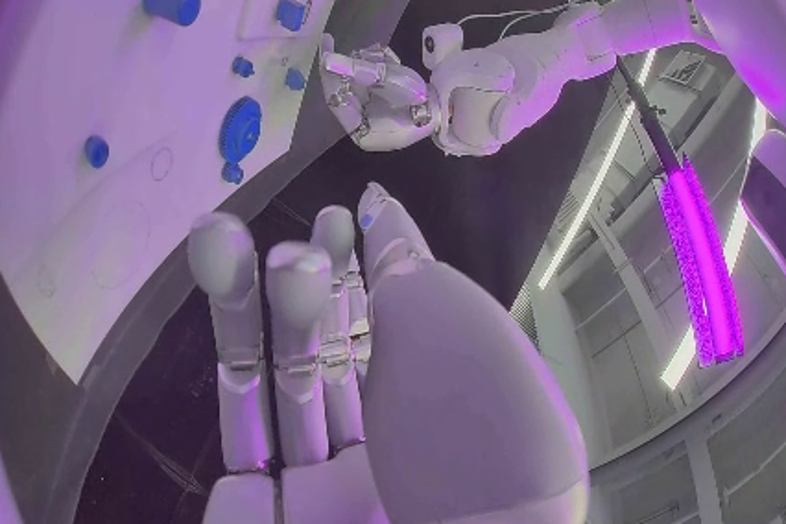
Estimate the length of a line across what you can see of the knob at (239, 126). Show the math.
Physical size ≈ 5.8 cm
Endpoints: (236, 163), (243, 97)
Size in the image = √((243 - 236)² + (163 - 97)²) = 66 px
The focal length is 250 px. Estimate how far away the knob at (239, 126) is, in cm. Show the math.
Depth = focal length × physical size / size in the image = 250 × 5.8 / 66 = 22.0 cm
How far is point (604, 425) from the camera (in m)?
2.00
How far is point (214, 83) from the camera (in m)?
0.15
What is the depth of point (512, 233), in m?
1.25
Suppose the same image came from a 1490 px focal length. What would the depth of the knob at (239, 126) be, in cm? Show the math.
Depth = focal length × physical size / size in the image = 1490 × 5.8 / 66 = 130.9 cm
